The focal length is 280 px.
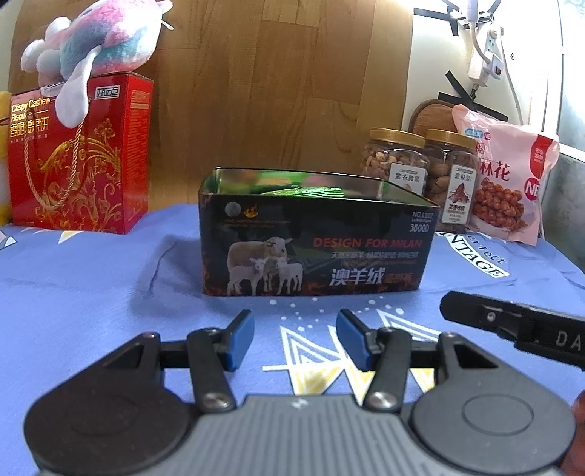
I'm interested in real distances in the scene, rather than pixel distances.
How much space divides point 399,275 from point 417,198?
0.281 ft

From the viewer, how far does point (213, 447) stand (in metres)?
0.042

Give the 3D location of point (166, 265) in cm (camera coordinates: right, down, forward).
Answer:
(-11.9, 2.5, 24.5)

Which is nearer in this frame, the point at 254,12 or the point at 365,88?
the point at 254,12

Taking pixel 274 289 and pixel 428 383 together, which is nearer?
pixel 428 383

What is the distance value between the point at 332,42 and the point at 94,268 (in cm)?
44.5

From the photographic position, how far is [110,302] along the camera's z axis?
0.610 ft

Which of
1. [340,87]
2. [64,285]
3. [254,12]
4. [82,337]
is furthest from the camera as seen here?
[340,87]

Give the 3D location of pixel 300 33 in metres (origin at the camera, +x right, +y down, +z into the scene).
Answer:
(0.011, -0.317, 0.352)

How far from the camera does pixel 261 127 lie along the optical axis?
0.416m

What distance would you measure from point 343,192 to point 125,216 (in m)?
0.274

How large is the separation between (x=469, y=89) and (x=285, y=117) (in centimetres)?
39.1

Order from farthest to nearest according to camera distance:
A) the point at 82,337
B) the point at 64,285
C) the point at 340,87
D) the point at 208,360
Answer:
the point at 340,87 > the point at 64,285 > the point at 82,337 > the point at 208,360

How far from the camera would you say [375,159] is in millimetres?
398

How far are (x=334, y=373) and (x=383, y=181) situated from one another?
0.823ft

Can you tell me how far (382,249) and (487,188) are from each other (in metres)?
0.351

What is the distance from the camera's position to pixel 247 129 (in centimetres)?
41.3

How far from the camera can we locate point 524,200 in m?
0.381

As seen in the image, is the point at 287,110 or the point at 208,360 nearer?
the point at 208,360

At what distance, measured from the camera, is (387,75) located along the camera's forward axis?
0.406m

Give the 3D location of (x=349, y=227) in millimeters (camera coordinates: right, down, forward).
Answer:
(44, -8, 214)

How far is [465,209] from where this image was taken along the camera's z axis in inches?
16.22

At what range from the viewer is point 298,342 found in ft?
0.594
